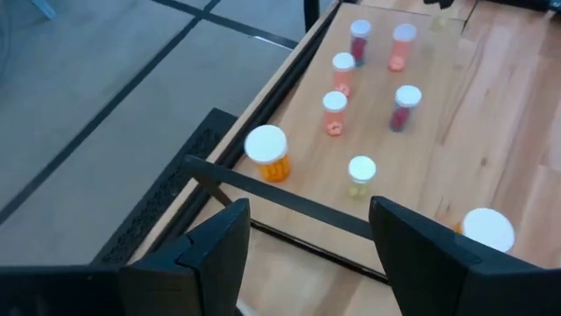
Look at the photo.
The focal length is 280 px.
I need to point straight at the white cap at column 487, row 228. How much left/right, how much up/down (inches)?
About 7.5 inches right and 4.0 inches down.
Along the approach direction, how far is the white cap at column 487, row 228 past the fingertips (inches)?
About 5.6 inches along the axis.
